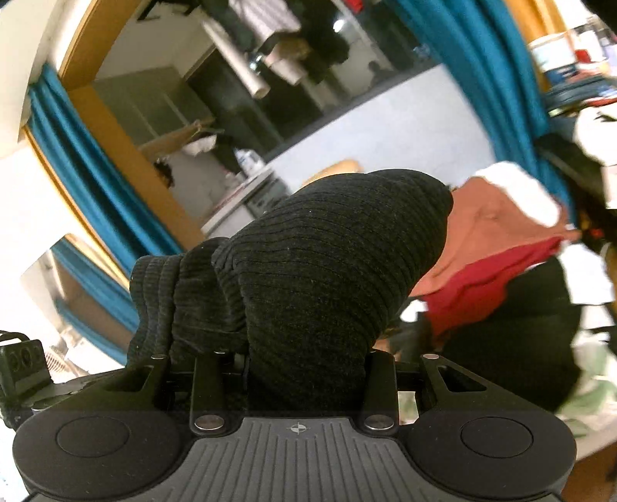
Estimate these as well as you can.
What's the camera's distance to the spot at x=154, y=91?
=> 210.8 centimeters
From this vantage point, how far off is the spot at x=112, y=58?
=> 152.8 centimeters
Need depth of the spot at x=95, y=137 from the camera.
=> 135.2 centimeters
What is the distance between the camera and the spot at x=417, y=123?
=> 194.8 centimeters
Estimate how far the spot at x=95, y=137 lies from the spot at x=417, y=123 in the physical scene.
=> 233.5 centimeters
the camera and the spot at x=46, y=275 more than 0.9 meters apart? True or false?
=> true
